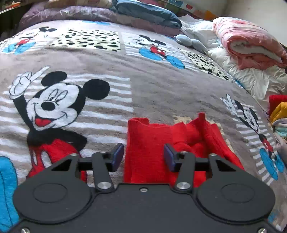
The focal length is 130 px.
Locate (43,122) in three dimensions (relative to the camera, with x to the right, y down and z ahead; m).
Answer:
(-0.152, 0.012, 0.159)

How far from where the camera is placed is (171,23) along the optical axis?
2.876 ft

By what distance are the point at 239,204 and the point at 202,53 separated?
97.4cm

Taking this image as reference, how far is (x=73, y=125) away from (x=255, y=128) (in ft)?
1.767

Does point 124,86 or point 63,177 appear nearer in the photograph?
point 63,177

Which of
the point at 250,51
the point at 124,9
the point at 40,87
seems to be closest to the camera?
the point at 40,87

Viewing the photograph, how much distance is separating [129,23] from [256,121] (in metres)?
0.960

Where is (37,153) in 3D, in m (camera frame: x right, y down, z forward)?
(-0.140, 0.050, 0.128)

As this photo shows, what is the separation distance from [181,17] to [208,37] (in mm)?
470

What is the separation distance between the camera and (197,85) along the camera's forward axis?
1.281 ft

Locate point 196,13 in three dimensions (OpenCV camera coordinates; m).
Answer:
(0.616, -1.208, 1.154)

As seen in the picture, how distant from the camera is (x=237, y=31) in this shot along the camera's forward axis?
0.567m

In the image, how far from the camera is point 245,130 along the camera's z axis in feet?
1.048

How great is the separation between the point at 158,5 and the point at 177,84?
1.276 meters

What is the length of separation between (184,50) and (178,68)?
36.5 centimetres

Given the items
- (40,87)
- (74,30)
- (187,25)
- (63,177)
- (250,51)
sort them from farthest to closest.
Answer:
(187,25) > (250,51) > (74,30) > (40,87) > (63,177)

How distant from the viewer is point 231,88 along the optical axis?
0.508 m

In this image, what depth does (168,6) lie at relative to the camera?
108.3cm

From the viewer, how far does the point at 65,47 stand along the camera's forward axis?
338 millimetres

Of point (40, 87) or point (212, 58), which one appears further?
point (212, 58)

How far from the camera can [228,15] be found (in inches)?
43.73

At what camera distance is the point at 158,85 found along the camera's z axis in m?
0.313

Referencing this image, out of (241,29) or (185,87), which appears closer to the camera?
(185,87)
